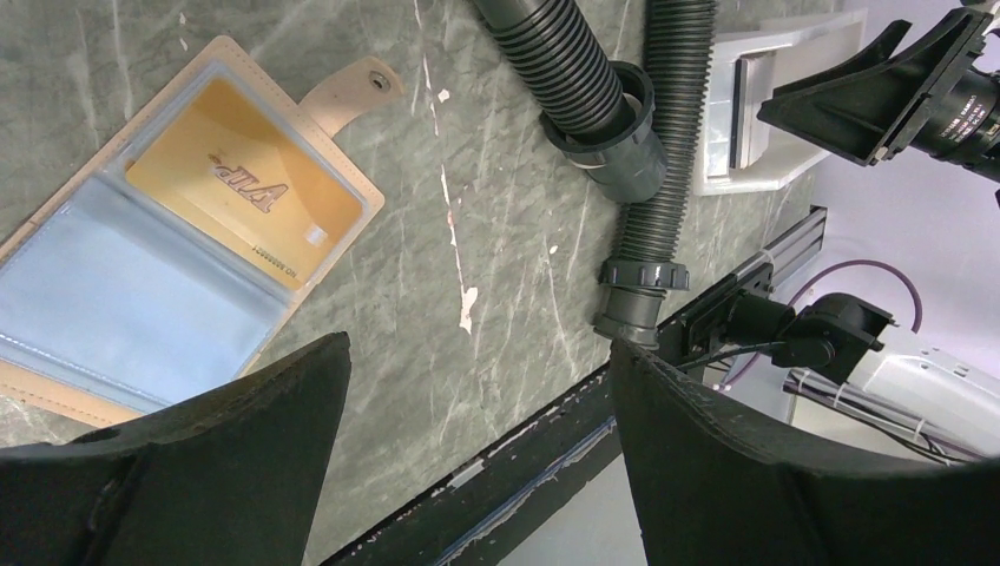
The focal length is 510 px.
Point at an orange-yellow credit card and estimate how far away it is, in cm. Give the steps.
Position in the image: (223, 170)
Opposite edges: (171, 124), (322, 262)
Size in pixels = sqrt((322 - 171)^2 + (262 - 124)^2) = 205 px
True size: about 8.6 cm
Depth = focal length * true size / size in pixels = 510 * 8.6 / 205 = 21.4 cm
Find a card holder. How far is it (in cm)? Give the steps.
Position in the image: (175, 252)
Opposite edges: (110, 142), (284, 322)
Size in pixels = sqrt((284 - 110)^2 + (322 - 142)^2) = 250 px
True size: about 10.2 cm
Depth = focal length * true size / size in pixels = 510 * 10.2 / 250 = 20.8 cm
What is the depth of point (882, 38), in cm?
39.7
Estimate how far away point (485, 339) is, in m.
0.357
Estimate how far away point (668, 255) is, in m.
0.398
